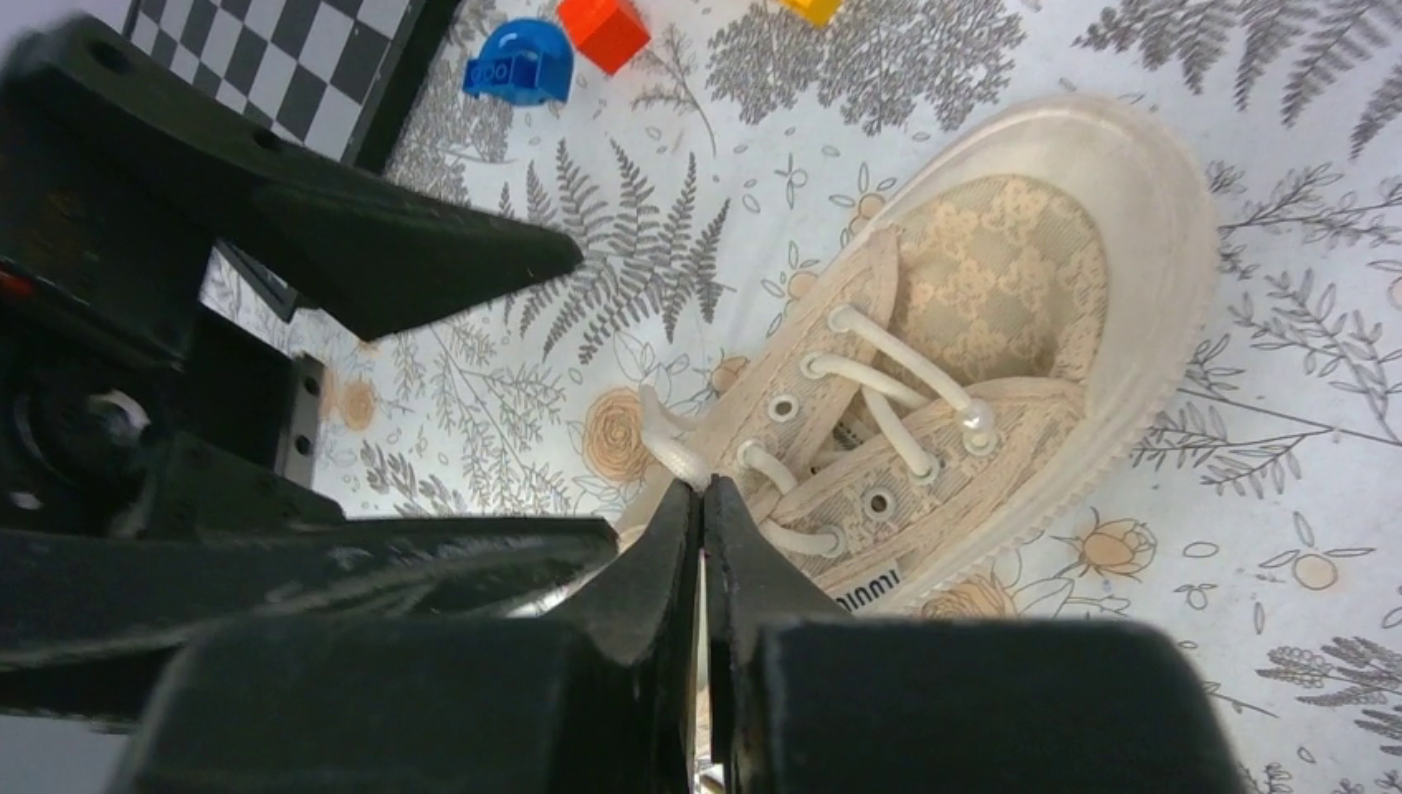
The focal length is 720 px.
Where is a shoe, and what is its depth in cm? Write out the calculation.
Location: (1006, 263)
Edges: (838, 255), (1048, 522)
Size in the image = √((1048 − 838)² + (522 − 255)²) = 340 px
Actual size ≈ 9.6 cm
Distance from the camera = focal length × actual size / size in the image = 720 × 9.6 / 340 = 20.3 cm
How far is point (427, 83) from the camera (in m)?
0.376
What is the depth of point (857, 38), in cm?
26.4
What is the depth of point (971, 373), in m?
0.206
